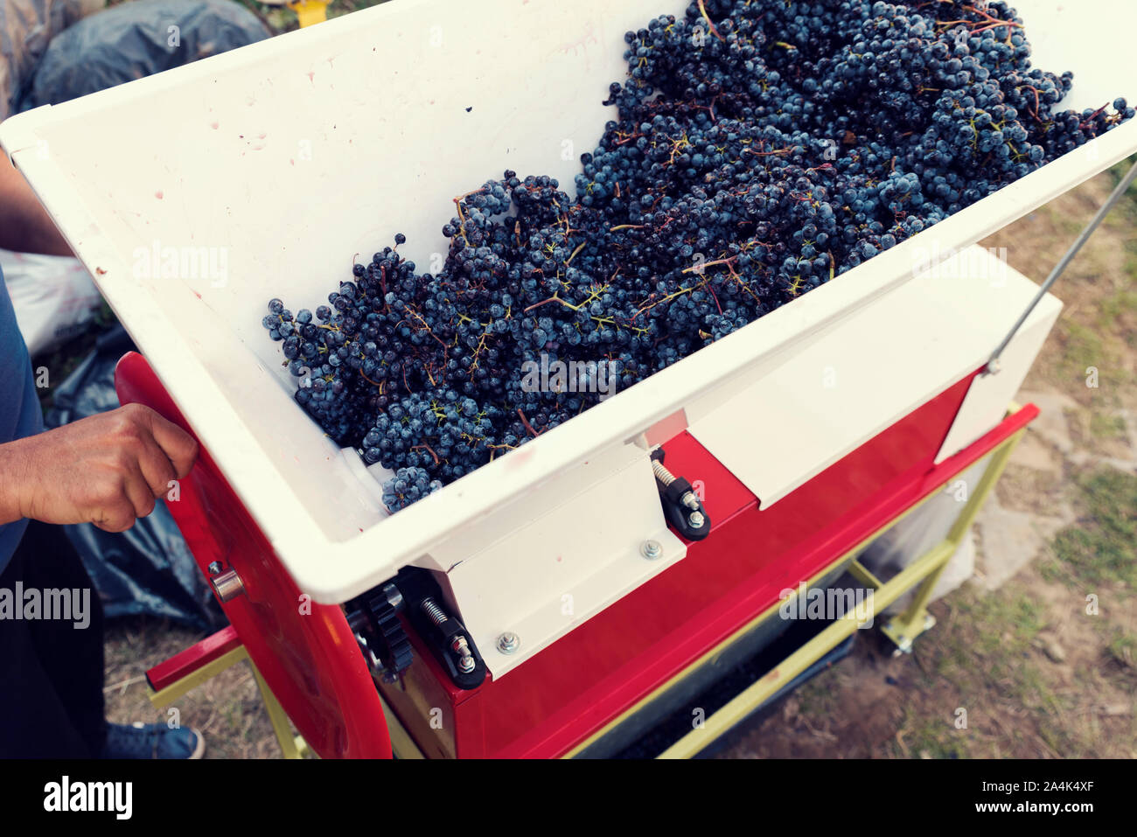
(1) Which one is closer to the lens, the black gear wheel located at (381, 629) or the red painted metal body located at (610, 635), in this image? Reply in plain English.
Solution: the black gear wheel
